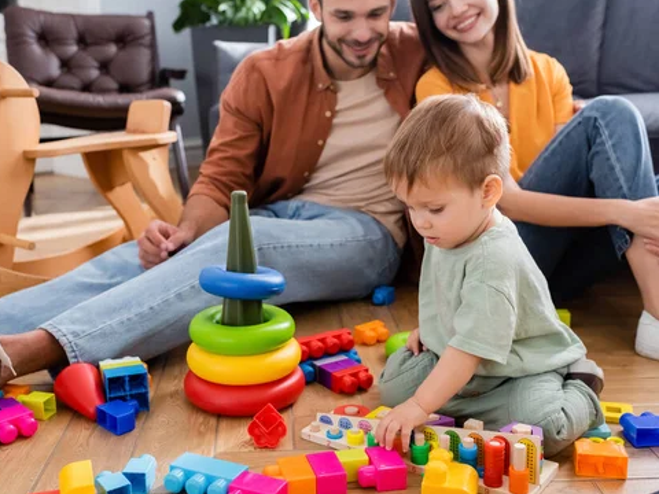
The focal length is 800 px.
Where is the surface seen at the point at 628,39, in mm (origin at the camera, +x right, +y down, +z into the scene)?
(910, -634, 2472)

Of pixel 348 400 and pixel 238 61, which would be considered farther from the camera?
pixel 238 61

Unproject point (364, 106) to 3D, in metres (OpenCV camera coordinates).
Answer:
(0.08, -0.32, 1.83)

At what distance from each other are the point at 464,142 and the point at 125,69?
2702mm

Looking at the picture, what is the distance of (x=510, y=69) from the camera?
1698mm

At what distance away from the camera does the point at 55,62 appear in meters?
3.38

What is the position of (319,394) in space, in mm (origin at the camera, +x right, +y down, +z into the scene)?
(-18, 257, 1402)

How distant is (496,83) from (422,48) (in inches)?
7.7

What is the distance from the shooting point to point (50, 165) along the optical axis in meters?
4.25

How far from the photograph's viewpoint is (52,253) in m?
2.45

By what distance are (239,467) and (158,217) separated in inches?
53.6

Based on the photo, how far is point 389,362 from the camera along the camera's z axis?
1.33 m

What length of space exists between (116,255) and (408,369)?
0.74 m

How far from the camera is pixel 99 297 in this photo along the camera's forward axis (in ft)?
4.69

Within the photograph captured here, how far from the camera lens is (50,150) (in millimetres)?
1943

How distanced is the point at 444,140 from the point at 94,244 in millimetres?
1377

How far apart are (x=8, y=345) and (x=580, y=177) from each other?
44.3 inches

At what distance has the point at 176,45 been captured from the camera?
4.18 meters

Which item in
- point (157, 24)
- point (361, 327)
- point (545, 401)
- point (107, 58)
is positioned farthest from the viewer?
point (157, 24)

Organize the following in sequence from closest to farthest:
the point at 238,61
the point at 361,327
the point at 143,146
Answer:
the point at 361,327 → the point at 143,146 → the point at 238,61

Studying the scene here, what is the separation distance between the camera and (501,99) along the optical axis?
1.71 m

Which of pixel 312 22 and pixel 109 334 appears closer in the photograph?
pixel 109 334

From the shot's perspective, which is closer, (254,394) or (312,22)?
(254,394)
